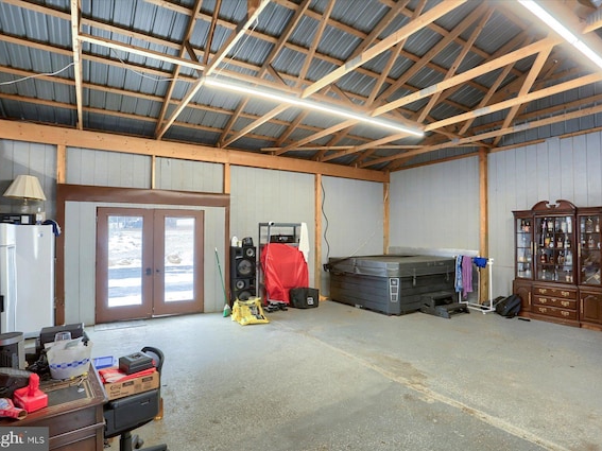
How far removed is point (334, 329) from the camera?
599 centimetres

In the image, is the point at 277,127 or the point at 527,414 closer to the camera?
the point at 527,414

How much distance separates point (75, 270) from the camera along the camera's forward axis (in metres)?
6.22

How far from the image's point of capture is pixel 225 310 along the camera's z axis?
699 cm

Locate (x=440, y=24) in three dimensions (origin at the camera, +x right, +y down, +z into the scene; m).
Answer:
(2.07, -2.98, 5.06)

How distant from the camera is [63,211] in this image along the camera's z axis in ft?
20.2

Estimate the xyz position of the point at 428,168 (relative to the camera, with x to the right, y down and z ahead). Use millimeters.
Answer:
(3357, -1510, 8982)

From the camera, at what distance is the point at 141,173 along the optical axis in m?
6.96

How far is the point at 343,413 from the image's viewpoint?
3.19m

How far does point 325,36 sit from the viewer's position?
508cm

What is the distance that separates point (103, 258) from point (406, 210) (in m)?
7.30

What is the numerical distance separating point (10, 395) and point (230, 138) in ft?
20.7

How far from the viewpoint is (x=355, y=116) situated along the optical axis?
17.5 ft

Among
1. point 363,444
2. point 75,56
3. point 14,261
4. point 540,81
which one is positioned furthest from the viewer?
point 540,81

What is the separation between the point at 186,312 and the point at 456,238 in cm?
637

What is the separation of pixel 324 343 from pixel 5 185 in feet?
19.0

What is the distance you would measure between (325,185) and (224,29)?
16.5 feet

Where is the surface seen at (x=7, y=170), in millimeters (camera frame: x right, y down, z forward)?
(-4836, -915, 5949)

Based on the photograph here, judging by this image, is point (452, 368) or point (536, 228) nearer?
point (452, 368)

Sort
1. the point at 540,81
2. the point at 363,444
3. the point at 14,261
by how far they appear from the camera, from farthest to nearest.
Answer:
the point at 540,81 > the point at 14,261 > the point at 363,444

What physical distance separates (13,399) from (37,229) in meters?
4.68

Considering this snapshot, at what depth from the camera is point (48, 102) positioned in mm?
5900

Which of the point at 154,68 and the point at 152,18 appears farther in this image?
the point at 154,68
